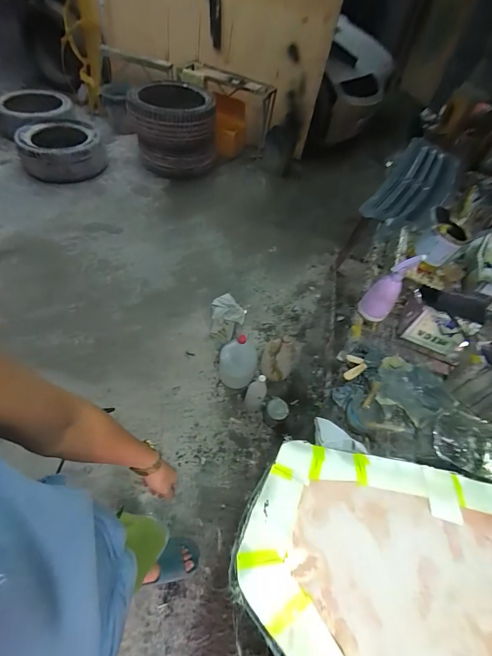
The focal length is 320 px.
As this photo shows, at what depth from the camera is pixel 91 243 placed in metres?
1.930

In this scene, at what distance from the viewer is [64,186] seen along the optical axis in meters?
2.143

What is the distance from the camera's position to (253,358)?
1.653 metres

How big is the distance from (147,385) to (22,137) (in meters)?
1.792

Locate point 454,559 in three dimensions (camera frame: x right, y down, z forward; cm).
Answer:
(28.9, 32.1, 44.9)

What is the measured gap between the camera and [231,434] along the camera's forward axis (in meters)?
1.424

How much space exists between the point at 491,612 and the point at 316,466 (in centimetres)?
27.1

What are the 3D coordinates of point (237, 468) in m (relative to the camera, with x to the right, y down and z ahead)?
(-0.036, 0.581, 1.339)

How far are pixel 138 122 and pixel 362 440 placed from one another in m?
2.406

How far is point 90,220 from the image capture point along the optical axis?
6.639 ft

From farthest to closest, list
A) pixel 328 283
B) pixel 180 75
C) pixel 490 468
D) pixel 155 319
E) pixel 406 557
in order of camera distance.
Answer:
1. pixel 180 75
2. pixel 328 283
3. pixel 155 319
4. pixel 490 468
5. pixel 406 557

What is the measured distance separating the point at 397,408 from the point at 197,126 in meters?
2.169

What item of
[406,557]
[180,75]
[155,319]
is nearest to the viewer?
[406,557]

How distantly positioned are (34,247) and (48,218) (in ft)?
0.683

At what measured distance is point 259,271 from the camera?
2.051 m

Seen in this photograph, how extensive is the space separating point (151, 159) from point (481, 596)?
2.684 metres

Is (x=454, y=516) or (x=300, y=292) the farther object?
(x=300, y=292)

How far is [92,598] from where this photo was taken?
0.295m

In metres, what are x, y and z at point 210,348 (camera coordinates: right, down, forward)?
(-0.183, 0.103, 1.660)

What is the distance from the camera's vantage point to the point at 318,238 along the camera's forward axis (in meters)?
2.214

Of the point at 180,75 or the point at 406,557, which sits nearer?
the point at 406,557

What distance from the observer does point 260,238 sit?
2143mm

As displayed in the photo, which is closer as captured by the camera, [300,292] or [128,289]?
[128,289]
